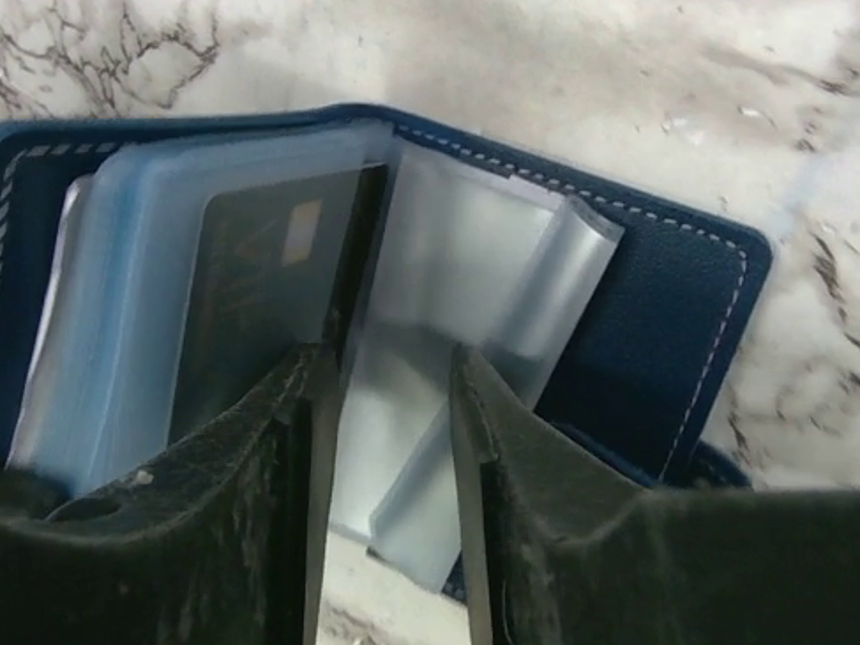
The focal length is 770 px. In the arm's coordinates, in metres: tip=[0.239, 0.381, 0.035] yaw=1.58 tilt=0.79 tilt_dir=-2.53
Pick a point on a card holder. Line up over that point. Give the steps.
Card holder: pixel (640, 373)
Going straight down, the gripper lands at: (416, 345)
Gap right in the image ≈ 0.045 m
Gap up in the image ≈ 0.001 m
Image right, in the arm's axes = (cos(yaw), sin(yaw)) = (cos(1.58), sin(1.58)) = (-0.009, 1.000)
Image up, in the arm's axes = (-sin(yaw), cos(yaw)) = (-1.000, -0.009)
Move = gap right * image right + gap up * image up = 0.045 * (-0.009, 1.000) + 0.001 * (-1.000, -0.009) = (-0.001, 0.045) m
Goal = tip + move = (0.239, 0.381) + (-0.001, 0.045) = (0.238, 0.426) m
Distance to move = sqrt((-0.001)^2 + 0.045^2) = 0.045 m
Lined up before moving (within 0.02 m)? 0.045 >= 0.02, so no
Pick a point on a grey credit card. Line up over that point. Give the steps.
Grey credit card: pixel (285, 232)
Going straight down, the gripper lands at: (416, 345)
Gap right in the image ≈ -0.005 m
Gap up in the image ≈ 0.029 m
Image right, in the arm's axes = (cos(yaw), sin(yaw)) = (cos(1.58), sin(1.58)) = (-0.009, 1.000)
Image up, in the arm's axes = (-sin(yaw), cos(yaw)) = (-1.000, -0.009)
Move = gap right * image right + gap up * image up = -0.005 * (-0.009, 1.000) + 0.029 * (-1.000, -0.009) = (-0.029, -0.005) m
Goal = tip + move = (0.239, 0.381) + (-0.029, -0.005) = (0.210, 0.376) m
Distance to move = sqrt((-0.029)^2 + (-0.005)^2) = 0.029 m
Lined up before moving (within 0.02 m)? 0.029 >= 0.02, so no
